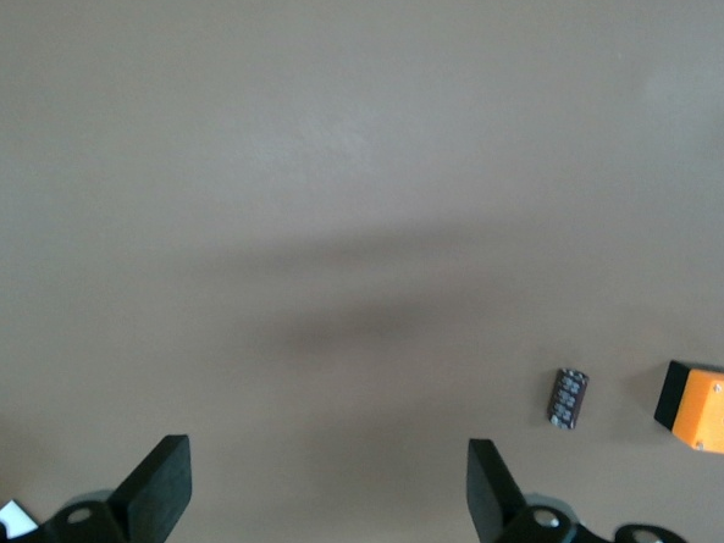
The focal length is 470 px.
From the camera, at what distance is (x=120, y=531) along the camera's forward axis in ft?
0.35

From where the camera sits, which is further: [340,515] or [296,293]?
[340,515]

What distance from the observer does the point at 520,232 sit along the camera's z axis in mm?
507

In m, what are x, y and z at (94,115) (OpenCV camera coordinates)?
(-0.265, -0.155, 0.468)

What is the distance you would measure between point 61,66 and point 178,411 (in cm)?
37.3

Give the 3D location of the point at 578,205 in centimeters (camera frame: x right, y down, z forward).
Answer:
(23.1, -7.1, 50.4)

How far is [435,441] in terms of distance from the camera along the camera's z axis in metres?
0.55

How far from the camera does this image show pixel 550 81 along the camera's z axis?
0.48m

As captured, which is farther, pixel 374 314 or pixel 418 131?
pixel 374 314

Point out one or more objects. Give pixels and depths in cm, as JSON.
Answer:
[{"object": "orange box", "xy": [707, 408], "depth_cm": 48.5}, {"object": "small ribbed block", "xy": [568, 398], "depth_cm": 51.9}]

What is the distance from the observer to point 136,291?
500 mm

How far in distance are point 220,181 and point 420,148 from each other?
0.21 meters

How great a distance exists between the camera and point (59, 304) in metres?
0.50

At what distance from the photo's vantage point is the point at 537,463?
55.7 cm

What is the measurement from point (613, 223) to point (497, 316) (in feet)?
0.53

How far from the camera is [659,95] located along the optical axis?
487mm

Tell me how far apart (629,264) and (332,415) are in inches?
14.63
